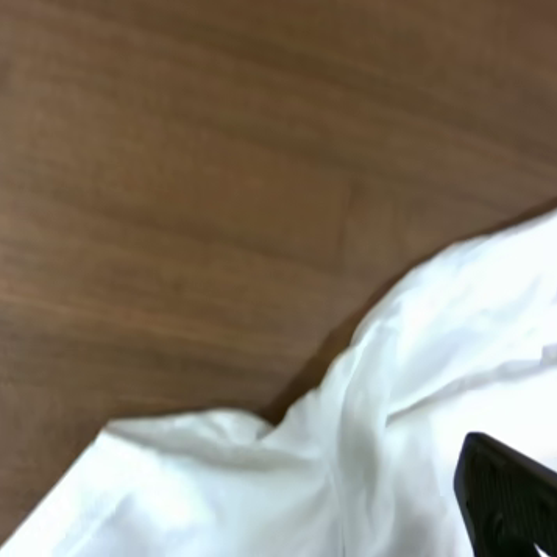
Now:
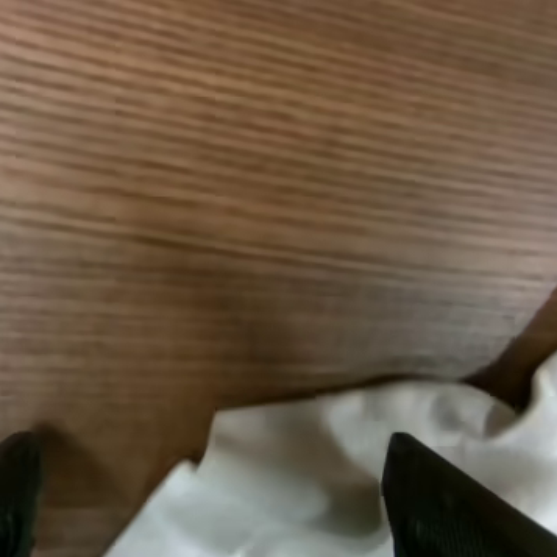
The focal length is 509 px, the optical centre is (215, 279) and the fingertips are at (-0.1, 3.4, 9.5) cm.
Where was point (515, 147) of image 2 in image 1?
[279, 291]
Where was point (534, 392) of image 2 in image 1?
[284, 419]
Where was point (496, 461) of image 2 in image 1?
[261, 456]
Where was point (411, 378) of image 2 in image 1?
[222, 407]
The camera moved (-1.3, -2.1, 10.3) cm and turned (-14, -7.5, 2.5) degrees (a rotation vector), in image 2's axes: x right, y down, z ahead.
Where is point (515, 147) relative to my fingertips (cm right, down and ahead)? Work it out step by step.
Same point in image 1: (279, 291)
Lens distortion: small
With the camera's turn undone = (279, 291) rotated by (14, 7.5, -2.5) degrees = (349, 159)
Shift in x = 349 - 515 = -166 px
Pixels from centre = 349 - 215 = 134 px
Depth = (focal length × move right - pixels from centre × move ahead) / shift = (509 × (-1.3) - 134 × 10.3) / (-166) = (-661.7 - 1380.2) / (-166) = -2041.9 / (-166) = 12.3 cm
Right of the camera = (x - centre x) × depth / focal length = (515 - 215) × 12.3 / 509 = 7.2 cm
Down from the camera = (y - centre y) × depth / focal length = (147 - 279) × 12.3 / 509 = -3.2 cm
From the fingertips = (right, down, depth) - fingertips = (7.2, -3.2, 12.3) - (-0.1, 3.4, 9.5) = (7.3, -6.6, 2.8) cm
Between the fingers? no
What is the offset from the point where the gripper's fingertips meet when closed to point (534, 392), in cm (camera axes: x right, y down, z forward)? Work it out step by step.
Same point in image 1: (284, 419)
Lens distortion: small
With the camera's turn undone = (284, 419) rotated by (14, 7.5, -2.5) degrees = (353, 289)
Shift in x = 353 - 534 = -181 px
Pixels from centre = 353 - 215 = 138 px
Depth = (focal length × move right - pixels from centre × move ahead) / shift = (509 × (-1.3) - 138 × 10.3) / (-181) = (-661.7 - 1421.4) / (-181) = -2083.1 / (-181) = 11.5 cm
Right of the camera = (x - centre x) × depth / focal length = (534 - 215) × 11.5 / 509 = 7.2 cm
Down from the camera = (y - centre y) × depth / focal length = (392 - 279) × 11.5 / 509 = 2.6 cm
From the fingertips = (right, down, depth) - fingertips = (7.2, 2.6, 11.5) - (-0.1, 3.4, 9.5) = (7.3, -0.8, 2.0) cm
Between the fingers? no
